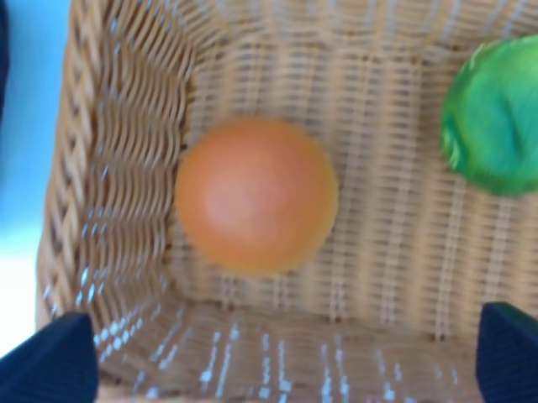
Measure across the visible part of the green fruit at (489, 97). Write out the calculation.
Actual size ≈ 5.6 cm
Opposite edges: (489, 44), (489, 191)
Apparent size = 191 - 44 = 147 px
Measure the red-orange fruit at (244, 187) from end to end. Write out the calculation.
Actual size ≈ 6.2 cm
Opposite edges: (193, 146), (318, 246)
Apparent size = √((318 - 193)² + (246 - 146)²) = 160 px
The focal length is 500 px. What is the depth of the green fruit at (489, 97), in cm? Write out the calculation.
Depth = focal length · actual size / apparent size = 500 · 5.6 / 147 = 19.0 cm
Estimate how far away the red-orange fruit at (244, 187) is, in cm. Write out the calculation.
Depth = focal length · actual size / apparent size = 500 · 6.2 / 160 = 19.4 cm
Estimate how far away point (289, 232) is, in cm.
18.6
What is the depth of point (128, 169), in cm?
20.5
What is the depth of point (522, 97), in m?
0.181
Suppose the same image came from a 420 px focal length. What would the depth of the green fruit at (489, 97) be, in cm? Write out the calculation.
Depth = focal length · actual size / apparent size = 420 · 5.6 / 147 = 16.0 cm
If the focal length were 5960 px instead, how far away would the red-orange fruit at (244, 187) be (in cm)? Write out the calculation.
Depth = focal length · actual size / apparent size = 5960 · 6.2 / 160 = 230.9 cm
